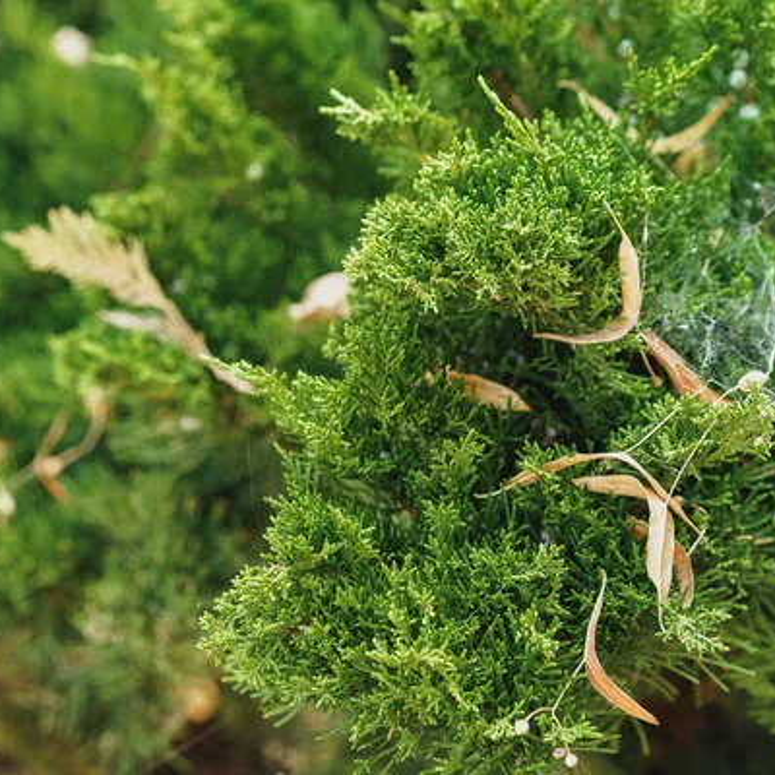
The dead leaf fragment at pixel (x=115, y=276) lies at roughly 657 millimetres from the camera.
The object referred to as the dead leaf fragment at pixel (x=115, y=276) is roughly 108 millimetres long.
